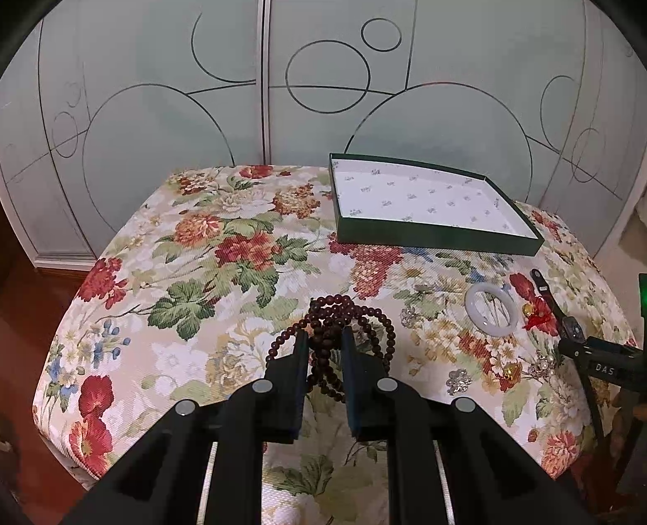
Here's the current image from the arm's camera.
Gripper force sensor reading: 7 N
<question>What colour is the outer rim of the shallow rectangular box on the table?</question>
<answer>The outer rim of the box is dark green.</answer>
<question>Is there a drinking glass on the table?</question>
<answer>No, there is no drinking glass on the table.</answer>
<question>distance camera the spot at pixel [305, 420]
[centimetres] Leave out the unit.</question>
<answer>14.9</answer>
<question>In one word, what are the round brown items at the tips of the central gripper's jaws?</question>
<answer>Beads</answer>
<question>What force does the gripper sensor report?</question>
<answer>7 N</answer>
